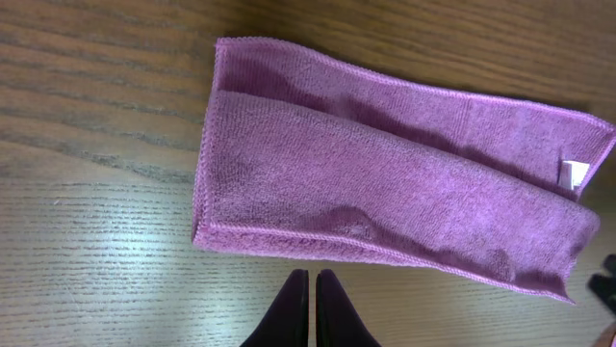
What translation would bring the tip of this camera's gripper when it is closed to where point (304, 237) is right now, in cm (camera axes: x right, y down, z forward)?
(-0.3, 0.3, 8.5)

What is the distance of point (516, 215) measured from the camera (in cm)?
22.9

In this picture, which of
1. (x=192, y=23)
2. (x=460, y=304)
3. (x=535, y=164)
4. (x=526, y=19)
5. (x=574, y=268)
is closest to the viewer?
(x=192, y=23)

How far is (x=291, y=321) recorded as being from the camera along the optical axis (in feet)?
0.20

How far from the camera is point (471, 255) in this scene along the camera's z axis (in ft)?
0.75

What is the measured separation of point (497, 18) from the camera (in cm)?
20.6

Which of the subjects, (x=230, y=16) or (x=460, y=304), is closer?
(x=230, y=16)

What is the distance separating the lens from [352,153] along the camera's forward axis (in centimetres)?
17.6

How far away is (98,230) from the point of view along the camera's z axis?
172 millimetres

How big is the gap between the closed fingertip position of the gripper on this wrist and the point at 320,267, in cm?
12.7

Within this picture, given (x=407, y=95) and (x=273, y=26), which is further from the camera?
(x=407, y=95)

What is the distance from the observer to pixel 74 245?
0.560 ft

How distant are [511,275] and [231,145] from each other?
0.745ft

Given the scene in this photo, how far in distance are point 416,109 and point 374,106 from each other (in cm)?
2.9

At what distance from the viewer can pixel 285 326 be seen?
0.06 metres

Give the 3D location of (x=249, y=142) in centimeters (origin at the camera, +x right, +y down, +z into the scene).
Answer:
(-3.1, -1.6, 15.6)

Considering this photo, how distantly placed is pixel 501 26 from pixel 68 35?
25.3 centimetres

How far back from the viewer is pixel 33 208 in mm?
161

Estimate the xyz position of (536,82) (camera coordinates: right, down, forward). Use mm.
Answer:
(166, -68, 228)

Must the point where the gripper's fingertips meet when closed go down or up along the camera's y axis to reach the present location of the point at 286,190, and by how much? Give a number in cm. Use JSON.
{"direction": "up", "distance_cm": 2.5}

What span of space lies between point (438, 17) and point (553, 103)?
0.12 meters

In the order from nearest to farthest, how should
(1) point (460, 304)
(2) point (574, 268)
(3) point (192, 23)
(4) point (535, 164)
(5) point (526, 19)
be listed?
(3) point (192, 23), (5) point (526, 19), (4) point (535, 164), (1) point (460, 304), (2) point (574, 268)

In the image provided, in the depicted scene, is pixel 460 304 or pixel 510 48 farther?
pixel 460 304

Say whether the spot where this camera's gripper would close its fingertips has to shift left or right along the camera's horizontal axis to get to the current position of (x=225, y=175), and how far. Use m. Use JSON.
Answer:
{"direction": "left", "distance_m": 0.041}

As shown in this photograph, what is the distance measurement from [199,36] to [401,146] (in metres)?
0.13

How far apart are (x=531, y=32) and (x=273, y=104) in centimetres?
19.5

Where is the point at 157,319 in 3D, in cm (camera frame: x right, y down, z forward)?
(-9.7, 9.1, 19.5)
